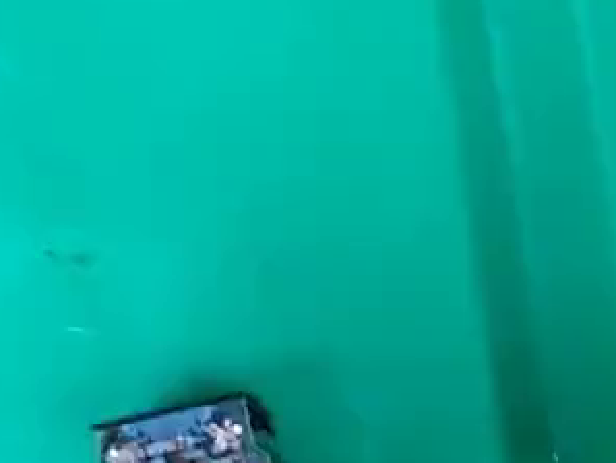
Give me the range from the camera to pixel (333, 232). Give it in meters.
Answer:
0.189 meters
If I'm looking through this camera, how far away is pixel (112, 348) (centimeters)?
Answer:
18.9 centimeters
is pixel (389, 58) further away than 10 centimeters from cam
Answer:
Yes
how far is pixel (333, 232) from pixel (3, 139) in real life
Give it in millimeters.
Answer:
89 millimeters
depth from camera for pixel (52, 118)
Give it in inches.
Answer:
7.9 inches
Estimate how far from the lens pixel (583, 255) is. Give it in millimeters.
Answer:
167 millimeters
